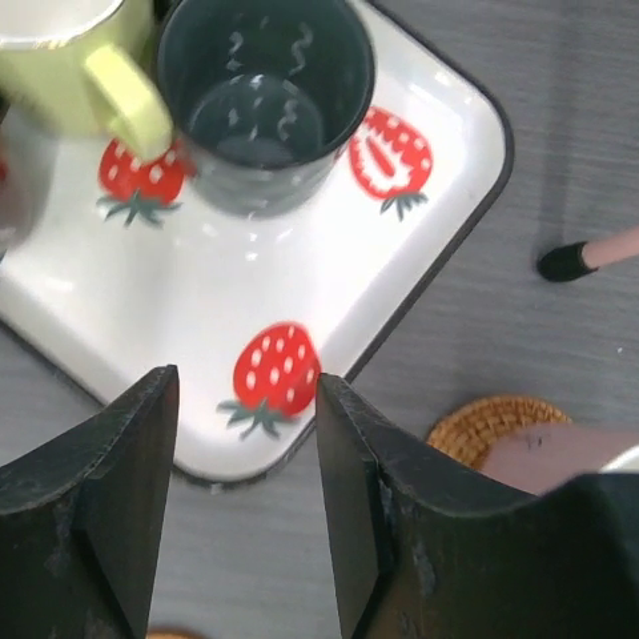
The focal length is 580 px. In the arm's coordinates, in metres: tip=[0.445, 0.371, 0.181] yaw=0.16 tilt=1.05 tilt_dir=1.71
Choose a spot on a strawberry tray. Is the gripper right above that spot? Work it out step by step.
Strawberry tray: at (260, 302)
Where the gripper would land: (240, 401)
Error right in the image ≈ 0.011 m
Error up in the image ≈ 0.053 m
Image right, in the arm's axes = (cos(yaw), sin(yaw)) = (cos(0.16), sin(0.16)) = (0.987, 0.159)
Image up, in the arm's axes = (-sin(yaw), cos(yaw)) = (-0.159, 0.987)
Move = error right * image right + error up * image up = 0.011 * (0.987, 0.159) + 0.053 * (-0.159, 0.987) = (0.002, 0.054) m
New position = tip + move = (0.445, 0.371) + (0.002, 0.054) = (0.447, 0.425) m
Length of the move = sqrt(0.002^2 + 0.054^2) = 0.054 m
Lined up (within 0.02 m)? 0.054 >= 0.02, so no
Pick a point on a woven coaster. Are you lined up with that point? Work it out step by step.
Woven coaster: at (491, 418)
Where the gripper would land: (240, 401)
Error right in the image ≈ 0.134 m
Error up in the image ≈ -0.009 m
Image right, in the arm's axes = (cos(yaw), sin(yaw)) = (cos(0.16), sin(0.16)) = (0.987, 0.159)
Image up, in the arm's axes = (-sin(yaw), cos(yaw)) = (-0.159, 0.987)
Move = error right * image right + error up * image up = 0.134 * (0.987, 0.159) + (-0.009) * (-0.159, 0.987) = (0.134, 0.012) m
New position = tip + move = (0.445, 0.371) + (0.134, 0.012) = (0.579, 0.383) m
Length of the move = sqrt(0.134^2 + 0.012^2) = 0.135 m
Lined up (within 0.02 m)? 0.135 >= 0.02, so no
